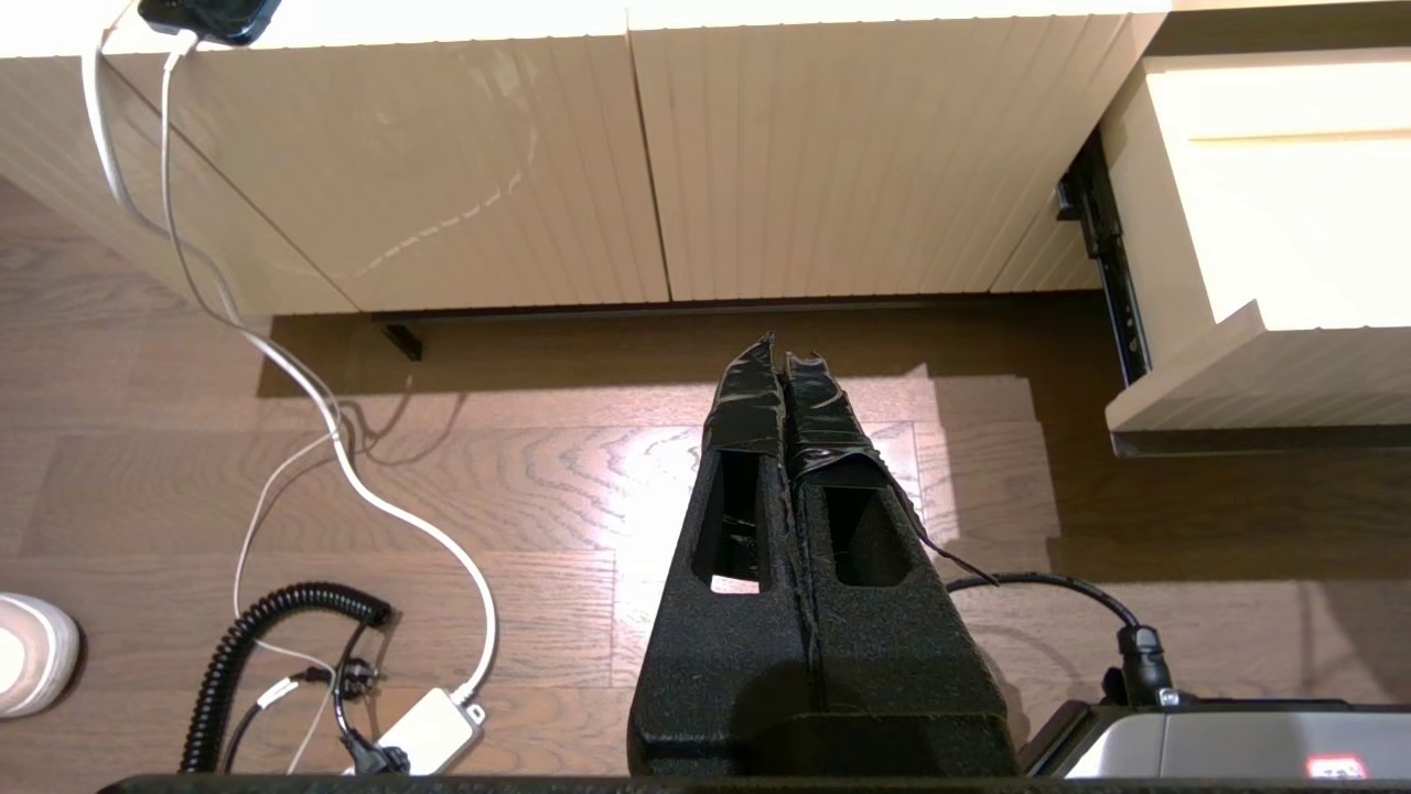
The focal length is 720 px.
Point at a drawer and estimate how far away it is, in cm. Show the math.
Location: (1257, 141)
Opposite edges: (1255, 56), (1262, 427)
Size in the image = √((1262 − 1255)² + (427 − 56)²) = 371 px
True size ≈ 24.3 cm
Distance = focal length × true size / size in the image = 720 × 24.3 / 371 = 47.2 cm
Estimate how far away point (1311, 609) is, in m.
0.699
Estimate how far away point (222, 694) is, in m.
0.735
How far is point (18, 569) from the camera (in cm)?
80.8
